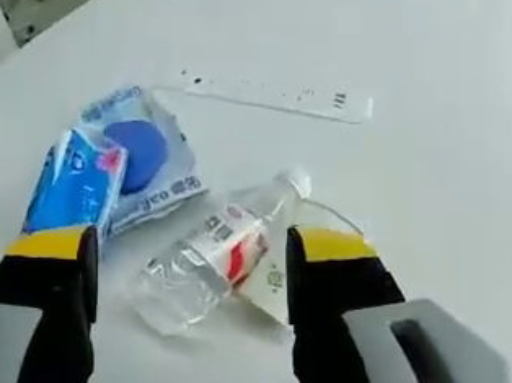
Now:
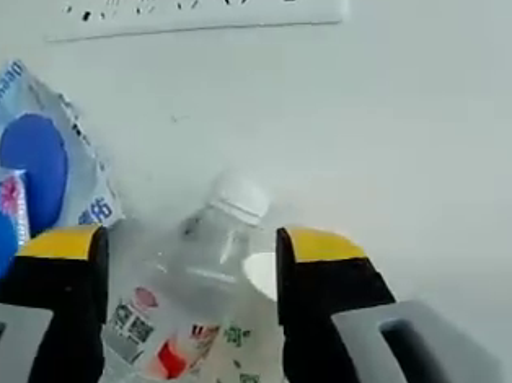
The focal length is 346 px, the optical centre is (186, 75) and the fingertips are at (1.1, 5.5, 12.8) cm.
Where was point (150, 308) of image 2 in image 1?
[235, 219]
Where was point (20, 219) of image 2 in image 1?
[117, 176]
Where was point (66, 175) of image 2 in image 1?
[162, 162]
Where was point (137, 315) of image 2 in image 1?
[224, 223]
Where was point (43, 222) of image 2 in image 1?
[131, 186]
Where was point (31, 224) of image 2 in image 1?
[123, 183]
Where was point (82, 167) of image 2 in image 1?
[183, 158]
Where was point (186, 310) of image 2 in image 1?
[258, 223]
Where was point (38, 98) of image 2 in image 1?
[150, 113]
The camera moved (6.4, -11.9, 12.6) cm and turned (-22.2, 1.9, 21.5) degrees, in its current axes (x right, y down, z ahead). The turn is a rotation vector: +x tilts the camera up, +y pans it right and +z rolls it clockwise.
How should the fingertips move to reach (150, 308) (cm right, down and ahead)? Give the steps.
Same point in image 1: (235, 219)
Lens distortion: too large to triangulate
Depth ≈ 13.6 cm
Right of the camera ≈ -1.7 cm
Down from the camera ≈ 11.1 cm
From the fingertips = (right, down, depth) - fingertips = (-1.7, 11.1, 13.6) - (1.1, 5.5, 12.8) = (-2.8, 5.6, 0.8) cm
Is that point where the fingertips would close? no
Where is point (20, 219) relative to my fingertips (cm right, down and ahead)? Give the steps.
Same point in image 1: (117, 176)
Lens distortion: too large to triangulate
Depth ≈ 23.1 cm
Right of the camera ≈ -13.0 cm
Down from the camera ≈ 11.3 cm
From the fingertips = (right, down, depth) - fingertips = (-13.0, 11.3, 23.1) - (1.1, 5.5, 12.8) = (-14.1, 5.8, 10.3) cm
Is that point where the fingertips would close? no
